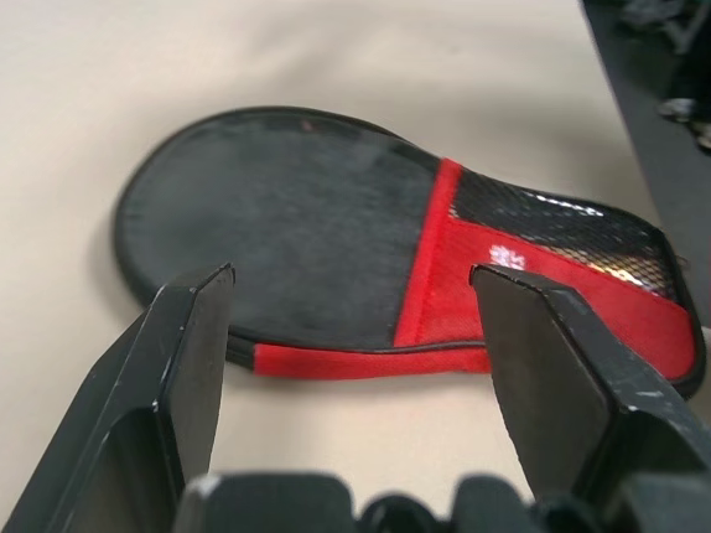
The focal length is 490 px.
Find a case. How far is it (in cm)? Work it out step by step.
Position in the image: (290, 223)
Opposite edges: (112, 233), (674, 261)
Size in the image = √((674 − 112)² + (261 − 233)²) = 563 px
Real size ≈ 26.8 cm
Distance = focal length × real size / size in the image = 490 × 26.8 / 563 = 23.3 cm
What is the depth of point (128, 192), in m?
0.253
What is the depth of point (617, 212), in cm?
25.4
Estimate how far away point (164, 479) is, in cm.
6.5
